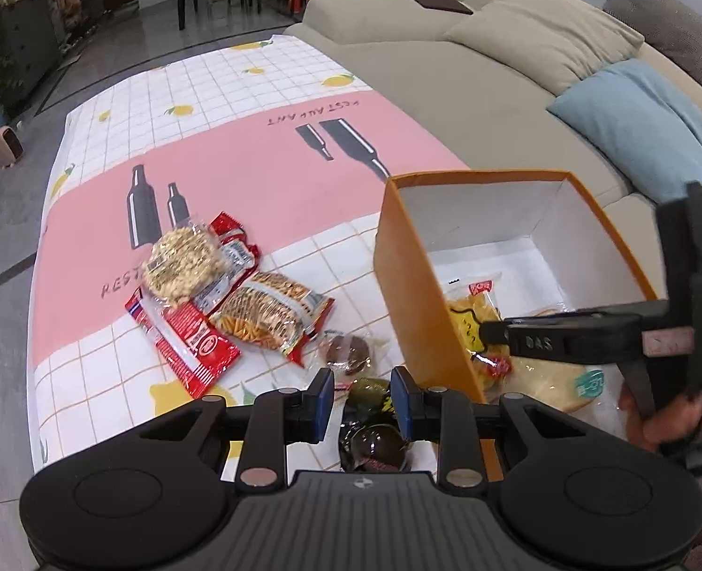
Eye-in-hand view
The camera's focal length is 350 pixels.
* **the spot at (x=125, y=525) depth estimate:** 3.9cm
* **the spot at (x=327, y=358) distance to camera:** 27.5cm
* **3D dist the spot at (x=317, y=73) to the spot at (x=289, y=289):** 53.5cm
